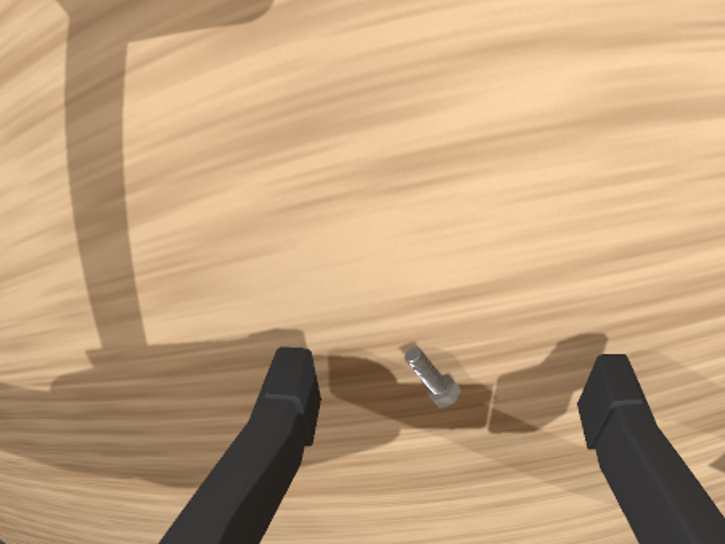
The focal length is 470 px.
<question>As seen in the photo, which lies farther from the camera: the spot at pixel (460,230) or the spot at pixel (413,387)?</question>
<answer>the spot at pixel (413,387)</answer>
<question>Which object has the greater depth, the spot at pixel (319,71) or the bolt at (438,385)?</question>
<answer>the bolt at (438,385)</answer>
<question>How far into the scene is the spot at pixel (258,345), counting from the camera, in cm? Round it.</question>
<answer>15 centimetres</answer>
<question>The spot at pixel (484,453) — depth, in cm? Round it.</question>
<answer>18 centimetres</answer>
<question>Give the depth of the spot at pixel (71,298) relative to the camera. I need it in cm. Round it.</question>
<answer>15 centimetres</answer>
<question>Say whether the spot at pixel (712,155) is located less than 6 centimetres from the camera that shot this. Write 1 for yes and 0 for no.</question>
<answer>0</answer>
